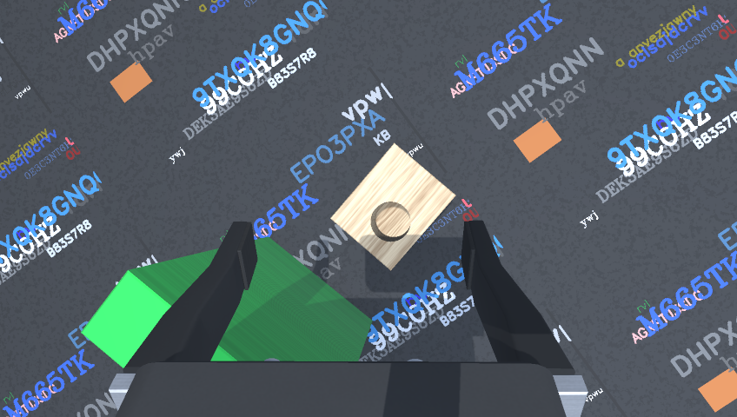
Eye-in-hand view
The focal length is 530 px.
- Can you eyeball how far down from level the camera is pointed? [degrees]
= 85
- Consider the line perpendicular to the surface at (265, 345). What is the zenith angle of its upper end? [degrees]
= 90
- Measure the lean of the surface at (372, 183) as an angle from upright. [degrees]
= 90
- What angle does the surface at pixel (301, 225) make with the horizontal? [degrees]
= 0
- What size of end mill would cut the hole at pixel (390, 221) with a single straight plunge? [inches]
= 1
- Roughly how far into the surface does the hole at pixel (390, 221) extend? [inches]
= 2
